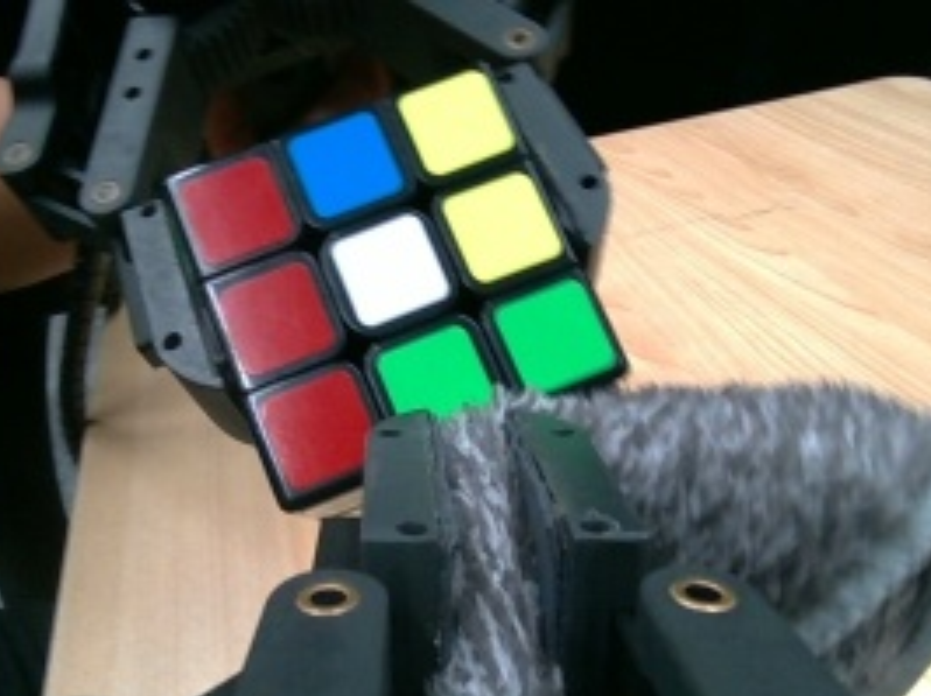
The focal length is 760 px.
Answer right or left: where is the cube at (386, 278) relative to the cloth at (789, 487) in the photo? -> left
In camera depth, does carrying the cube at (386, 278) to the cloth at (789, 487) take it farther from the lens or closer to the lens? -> closer
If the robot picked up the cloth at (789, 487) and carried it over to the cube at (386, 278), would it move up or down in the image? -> up
